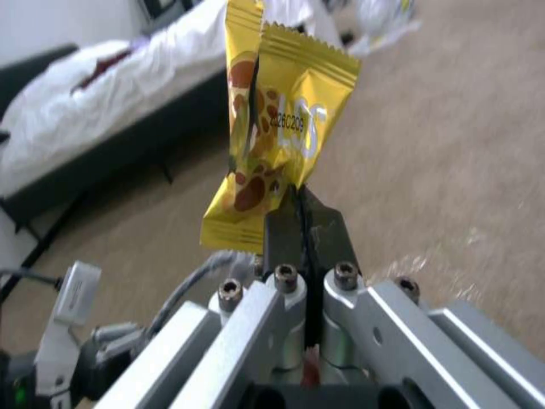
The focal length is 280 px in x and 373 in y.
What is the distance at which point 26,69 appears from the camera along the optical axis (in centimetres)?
183.7

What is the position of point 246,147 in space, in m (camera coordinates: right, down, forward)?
(-0.012, -0.020, 0.127)

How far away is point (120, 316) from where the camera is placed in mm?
1021

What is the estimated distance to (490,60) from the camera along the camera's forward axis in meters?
1.13

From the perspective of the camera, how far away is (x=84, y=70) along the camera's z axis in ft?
5.32

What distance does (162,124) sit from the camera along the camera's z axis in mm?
1505

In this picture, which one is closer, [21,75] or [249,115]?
[249,115]

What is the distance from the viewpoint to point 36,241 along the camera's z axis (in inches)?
67.08

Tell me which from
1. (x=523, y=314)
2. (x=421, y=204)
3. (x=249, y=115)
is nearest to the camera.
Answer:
(x=249, y=115)

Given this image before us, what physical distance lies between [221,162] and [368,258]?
0.95 meters

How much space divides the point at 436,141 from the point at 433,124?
0.308 feet

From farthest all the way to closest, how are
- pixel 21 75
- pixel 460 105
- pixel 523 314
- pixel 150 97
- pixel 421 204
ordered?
pixel 21 75
pixel 150 97
pixel 460 105
pixel 421 204
pixel 523 314

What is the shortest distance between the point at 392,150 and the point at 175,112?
109.8cm

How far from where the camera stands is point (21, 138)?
147.7cm

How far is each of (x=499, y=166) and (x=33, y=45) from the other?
2.71 m

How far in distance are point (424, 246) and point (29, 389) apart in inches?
29.92

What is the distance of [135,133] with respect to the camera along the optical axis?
4.923 feet

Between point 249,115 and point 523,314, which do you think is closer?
point 249,115

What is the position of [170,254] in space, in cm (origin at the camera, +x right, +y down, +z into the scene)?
(-42.8, 15.5, 115.2)

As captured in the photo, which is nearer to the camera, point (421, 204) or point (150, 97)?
point (421, 204)

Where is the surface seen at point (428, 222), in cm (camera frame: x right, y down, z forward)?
(41.9, 3.7, 74.6)

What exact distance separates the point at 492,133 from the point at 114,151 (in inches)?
66.97

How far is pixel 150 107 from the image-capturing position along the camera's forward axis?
1451mm
